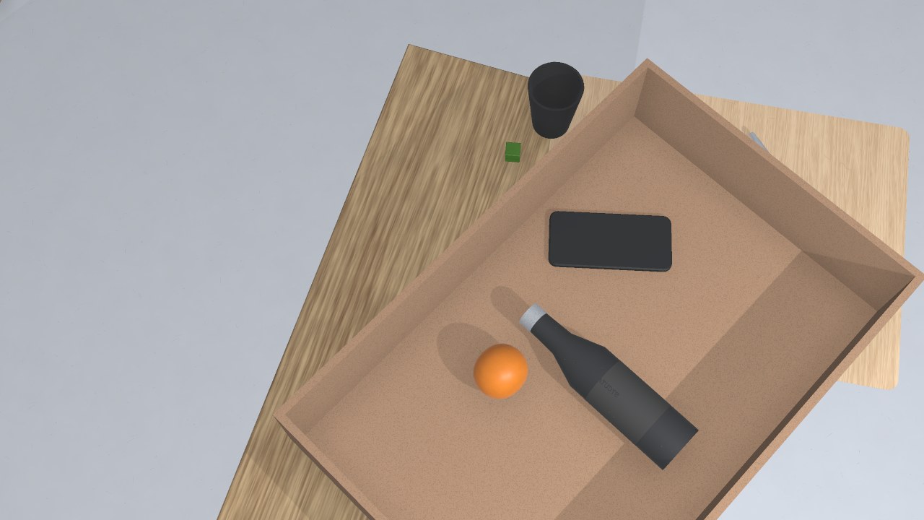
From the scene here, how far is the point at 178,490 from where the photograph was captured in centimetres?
193.9

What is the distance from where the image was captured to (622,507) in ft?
3.872

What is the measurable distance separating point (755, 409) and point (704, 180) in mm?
294

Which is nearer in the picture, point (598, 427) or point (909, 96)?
point (598, 427)

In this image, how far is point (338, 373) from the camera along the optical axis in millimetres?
1151

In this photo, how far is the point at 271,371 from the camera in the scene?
6.629 ft

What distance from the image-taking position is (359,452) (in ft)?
3.955

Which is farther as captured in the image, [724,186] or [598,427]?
[724,186]

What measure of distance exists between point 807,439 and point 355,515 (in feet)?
3.579

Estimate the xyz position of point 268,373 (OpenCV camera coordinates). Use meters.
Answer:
(-0.368, 0.216, 2.019)

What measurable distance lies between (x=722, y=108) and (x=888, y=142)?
21.3 centimetres

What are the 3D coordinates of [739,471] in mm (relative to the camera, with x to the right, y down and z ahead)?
(304, 232, 1158)

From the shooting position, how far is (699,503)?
118.1 centimetres

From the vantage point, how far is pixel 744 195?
1.299 meters

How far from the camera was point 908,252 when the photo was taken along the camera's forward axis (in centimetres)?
210.0

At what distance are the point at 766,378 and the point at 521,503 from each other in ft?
1.055

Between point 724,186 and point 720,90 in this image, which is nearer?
point 724,186
